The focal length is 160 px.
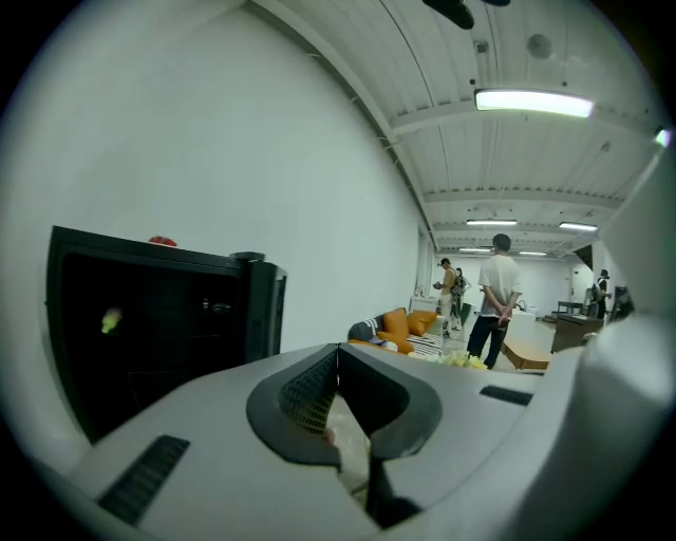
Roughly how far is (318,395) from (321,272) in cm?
87.6

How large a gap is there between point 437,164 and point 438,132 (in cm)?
64.6

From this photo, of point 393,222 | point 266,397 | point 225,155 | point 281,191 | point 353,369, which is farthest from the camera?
point 393,222

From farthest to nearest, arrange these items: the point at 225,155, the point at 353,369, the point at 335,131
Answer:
1. the point at 335,131
2. the point at 225,155
3. the point at 353,369

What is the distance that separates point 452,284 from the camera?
9.158 ft

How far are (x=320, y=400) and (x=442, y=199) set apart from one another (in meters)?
3.647

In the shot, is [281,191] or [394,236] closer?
[281,191]

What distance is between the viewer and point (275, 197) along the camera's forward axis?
0.674 metres

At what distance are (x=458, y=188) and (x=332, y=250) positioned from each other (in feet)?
10.104

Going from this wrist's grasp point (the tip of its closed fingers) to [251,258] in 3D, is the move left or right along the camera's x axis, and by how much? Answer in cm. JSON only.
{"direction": "left", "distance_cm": 15.8}

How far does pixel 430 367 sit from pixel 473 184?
11.686 ft

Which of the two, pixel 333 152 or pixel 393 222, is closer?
pixel 333 152

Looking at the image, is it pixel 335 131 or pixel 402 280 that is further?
pixel 402 280

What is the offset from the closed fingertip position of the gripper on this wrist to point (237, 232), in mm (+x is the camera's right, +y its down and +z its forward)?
(-396, -190, 450)

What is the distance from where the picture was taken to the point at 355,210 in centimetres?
121.3

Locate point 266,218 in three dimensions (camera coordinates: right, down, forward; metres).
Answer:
(-0.306, -0.219, 0.653)

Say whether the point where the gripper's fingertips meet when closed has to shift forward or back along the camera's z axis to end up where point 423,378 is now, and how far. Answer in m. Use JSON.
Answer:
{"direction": "back", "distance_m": 0.052}

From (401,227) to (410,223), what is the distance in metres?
0.607

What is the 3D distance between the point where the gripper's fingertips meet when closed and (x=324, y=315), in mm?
922

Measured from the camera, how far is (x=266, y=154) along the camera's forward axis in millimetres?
609

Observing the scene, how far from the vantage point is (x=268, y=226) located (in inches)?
26.24

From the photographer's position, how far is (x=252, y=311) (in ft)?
0.831

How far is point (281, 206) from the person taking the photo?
0.706 meters

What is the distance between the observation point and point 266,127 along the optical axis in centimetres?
58.0

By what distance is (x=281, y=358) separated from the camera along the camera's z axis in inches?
3.27

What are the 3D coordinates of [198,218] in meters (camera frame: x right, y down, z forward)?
(-0.481, -0.173, 0.440)

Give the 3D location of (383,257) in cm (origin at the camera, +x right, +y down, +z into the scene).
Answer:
(52.2, -11.8, 171.8)
